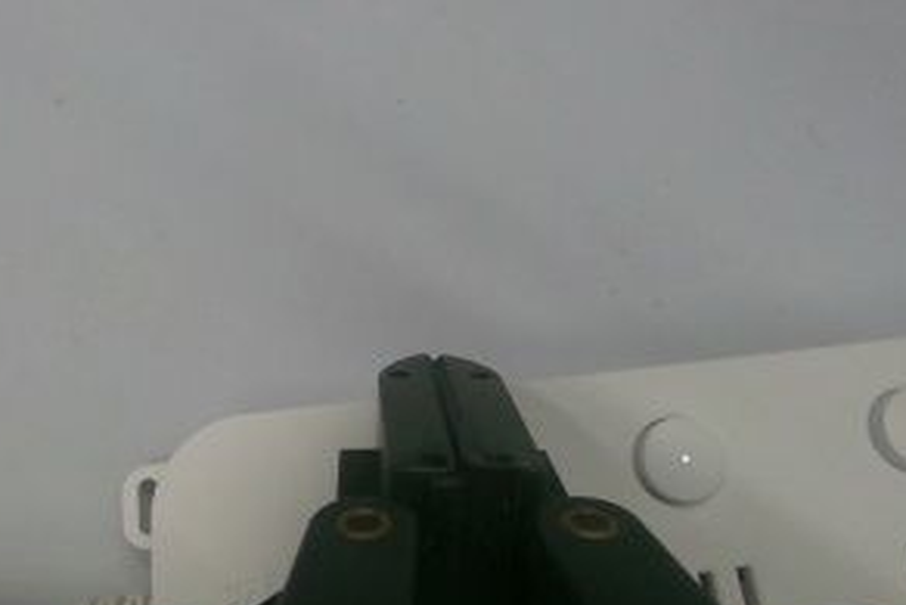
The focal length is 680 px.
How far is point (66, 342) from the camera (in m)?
0.151
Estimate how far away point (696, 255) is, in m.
0.163
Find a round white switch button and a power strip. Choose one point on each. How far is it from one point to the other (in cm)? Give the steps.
Round white switch button: pixel (677, 451), depth ≈ 11.9 cm
Power strip: pixel (811, 466), depth ≈ 11.9 cm
Offset across the image ≈ 2.4 cm
Depth offset = 11.9 - 11.9 = 0.0 cm
Distance = √(offset across the image² + depth offset²) = √(2.4² + 0.0²) = 2.4 cm
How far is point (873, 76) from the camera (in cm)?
18.1
